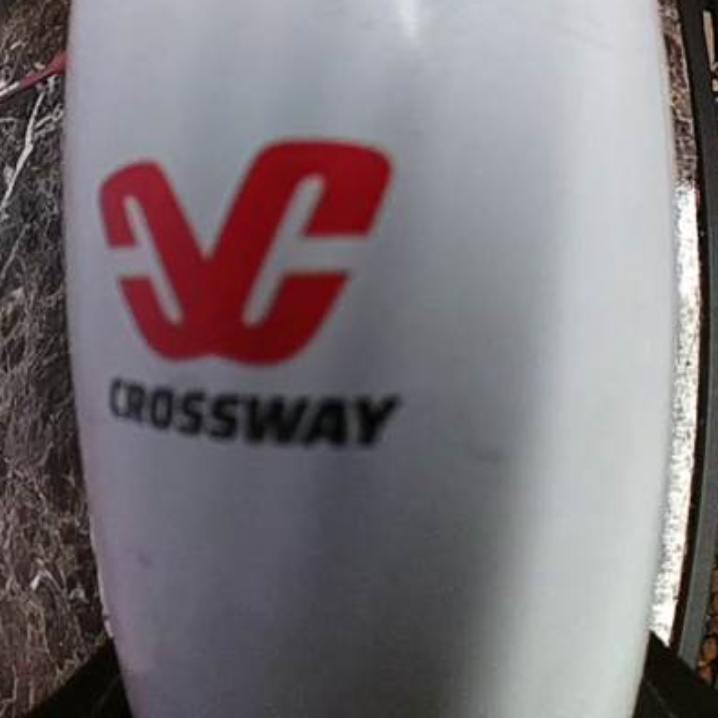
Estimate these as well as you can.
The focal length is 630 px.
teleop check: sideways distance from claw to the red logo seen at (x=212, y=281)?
left: 0.014m
